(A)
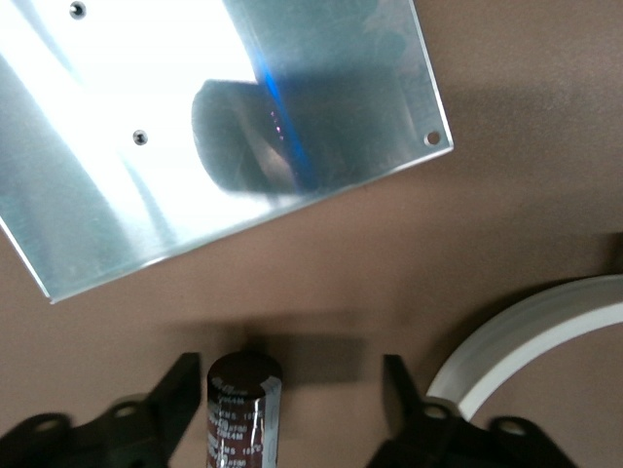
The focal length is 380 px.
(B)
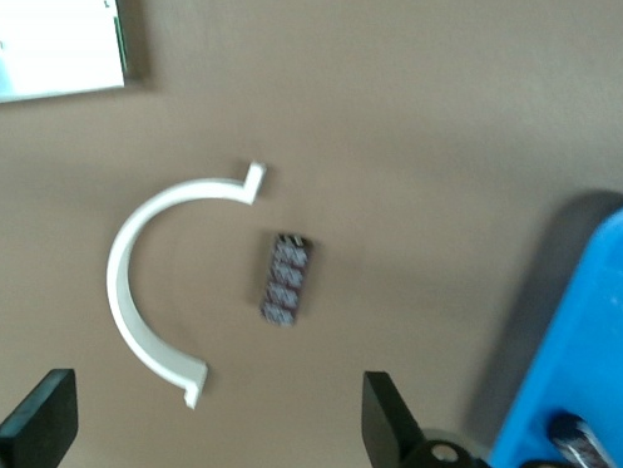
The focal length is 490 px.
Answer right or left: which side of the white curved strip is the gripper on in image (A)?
left
